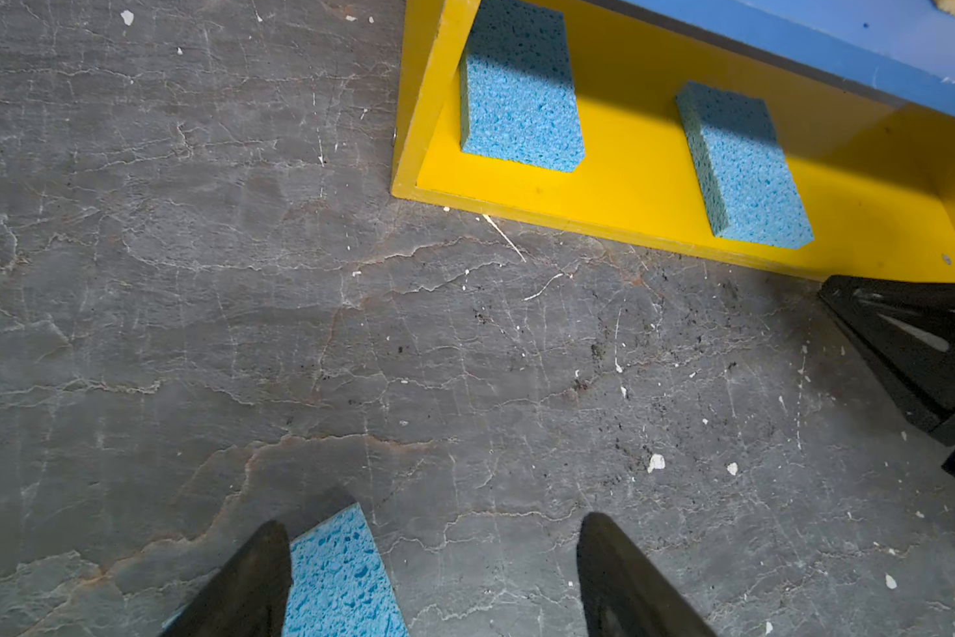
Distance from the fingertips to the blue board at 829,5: twenty-three centimetres.
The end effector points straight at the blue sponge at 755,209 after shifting twenty-two centimetres to the right and one centimetre up.
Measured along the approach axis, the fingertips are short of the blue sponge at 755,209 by twenty-three centimetres.
